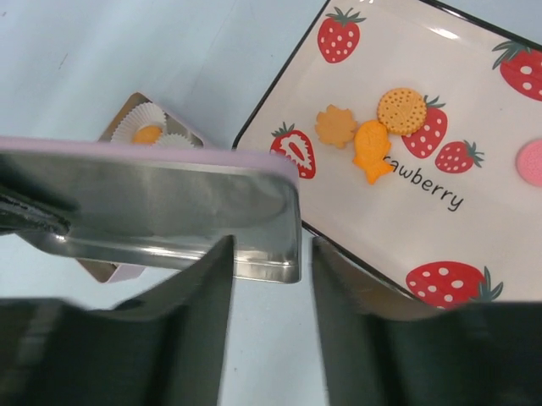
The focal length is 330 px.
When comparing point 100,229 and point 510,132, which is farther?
point 510,132

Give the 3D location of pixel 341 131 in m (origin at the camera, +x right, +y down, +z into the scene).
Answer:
(0.068, -0.075, 0.339)

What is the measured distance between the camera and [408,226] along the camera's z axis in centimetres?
32.8

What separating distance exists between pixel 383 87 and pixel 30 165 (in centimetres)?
31.9

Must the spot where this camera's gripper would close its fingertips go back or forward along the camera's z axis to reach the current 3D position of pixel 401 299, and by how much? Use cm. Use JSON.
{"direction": "back", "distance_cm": 7.0}

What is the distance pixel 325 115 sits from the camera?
0.344 metres

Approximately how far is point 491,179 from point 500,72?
10.8 cm

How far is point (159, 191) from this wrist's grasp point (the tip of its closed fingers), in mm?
58

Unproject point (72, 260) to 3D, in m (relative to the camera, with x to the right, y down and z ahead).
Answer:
(-0.257, 0.071, 0.417)

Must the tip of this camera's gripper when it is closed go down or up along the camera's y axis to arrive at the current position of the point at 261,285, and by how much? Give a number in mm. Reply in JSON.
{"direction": "down", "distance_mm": 70}

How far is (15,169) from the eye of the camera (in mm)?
154

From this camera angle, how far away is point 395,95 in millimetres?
333

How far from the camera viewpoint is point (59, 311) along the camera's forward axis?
0.034 m

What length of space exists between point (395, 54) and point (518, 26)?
0.382 feet

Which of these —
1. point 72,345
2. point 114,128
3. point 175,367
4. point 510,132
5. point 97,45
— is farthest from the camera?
point 97,45

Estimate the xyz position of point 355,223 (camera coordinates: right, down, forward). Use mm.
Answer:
(82, 19, 339)

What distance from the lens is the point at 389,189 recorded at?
1.099ft

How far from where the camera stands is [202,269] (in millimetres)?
103

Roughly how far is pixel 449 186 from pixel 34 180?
33.2cm

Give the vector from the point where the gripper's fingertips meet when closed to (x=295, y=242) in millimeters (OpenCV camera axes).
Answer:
(13, 4, 36)

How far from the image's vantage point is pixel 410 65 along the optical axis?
343mm

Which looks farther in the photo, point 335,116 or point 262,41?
point 262,41

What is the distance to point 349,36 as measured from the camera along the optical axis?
0.360 meters

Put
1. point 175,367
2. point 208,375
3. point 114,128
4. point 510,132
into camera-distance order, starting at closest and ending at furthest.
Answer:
point 175,367 → point 208,375 → point 510,132 → point 114,128

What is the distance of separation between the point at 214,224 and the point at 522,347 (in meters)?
0.160

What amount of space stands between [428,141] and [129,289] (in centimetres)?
37.3

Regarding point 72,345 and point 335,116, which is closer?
point 72,345
